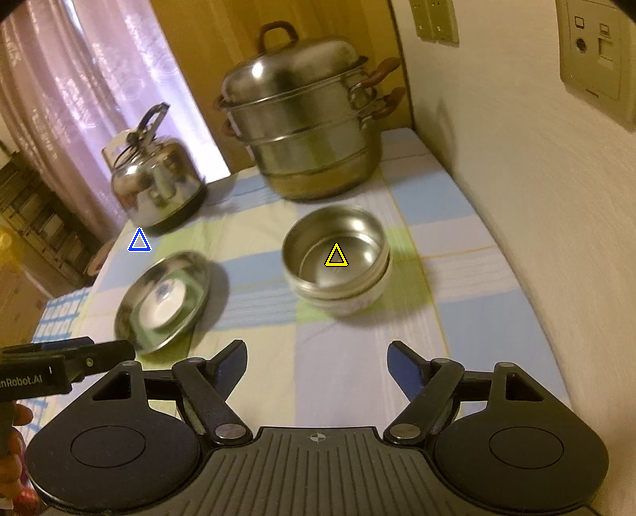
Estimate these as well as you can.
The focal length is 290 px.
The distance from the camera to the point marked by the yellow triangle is 36.5 cm.
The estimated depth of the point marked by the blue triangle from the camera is 68.7 cm.
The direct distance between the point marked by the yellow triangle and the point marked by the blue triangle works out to 59.2 cm.
